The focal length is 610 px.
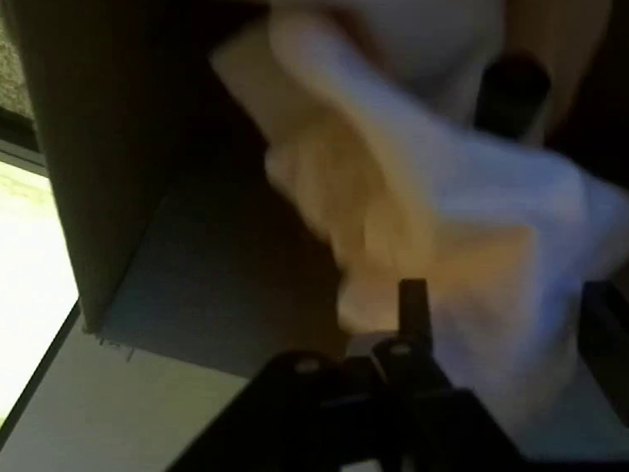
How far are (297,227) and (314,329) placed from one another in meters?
0.059

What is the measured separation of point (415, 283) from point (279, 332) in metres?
0.172

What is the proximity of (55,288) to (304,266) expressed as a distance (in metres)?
1.802

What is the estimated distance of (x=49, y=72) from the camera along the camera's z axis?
0.633ft

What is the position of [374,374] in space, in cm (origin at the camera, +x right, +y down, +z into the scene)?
(1.2, 2.8, 12.1)

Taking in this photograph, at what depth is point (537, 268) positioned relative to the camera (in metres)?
0.166

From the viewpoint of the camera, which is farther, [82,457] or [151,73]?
[82,457]

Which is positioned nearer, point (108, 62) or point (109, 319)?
point (108, 62)

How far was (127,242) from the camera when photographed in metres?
0.307

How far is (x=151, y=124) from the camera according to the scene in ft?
0.940

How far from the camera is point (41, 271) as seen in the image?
75.57 inches

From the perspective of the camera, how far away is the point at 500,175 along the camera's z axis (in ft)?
0.549

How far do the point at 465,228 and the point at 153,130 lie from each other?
173 mm

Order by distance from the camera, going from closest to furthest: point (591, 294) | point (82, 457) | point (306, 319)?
point (591, 294), point (306, 319), point (82, 457)

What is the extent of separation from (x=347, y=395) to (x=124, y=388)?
55.29 inches

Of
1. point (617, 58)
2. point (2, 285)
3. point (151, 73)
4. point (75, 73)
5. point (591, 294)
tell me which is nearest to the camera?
point (591, 294)

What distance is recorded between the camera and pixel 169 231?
1.085ft

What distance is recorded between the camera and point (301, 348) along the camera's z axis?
32.4 centimetres

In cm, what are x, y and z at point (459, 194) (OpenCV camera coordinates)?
(4.1, -1.2, 16.9)

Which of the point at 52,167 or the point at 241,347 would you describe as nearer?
the point at 52,167

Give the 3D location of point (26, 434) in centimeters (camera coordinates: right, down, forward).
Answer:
(-59.5, 41.6, 137.8)

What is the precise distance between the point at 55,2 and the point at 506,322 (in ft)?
0.514

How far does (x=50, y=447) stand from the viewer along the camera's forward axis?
1374 mm
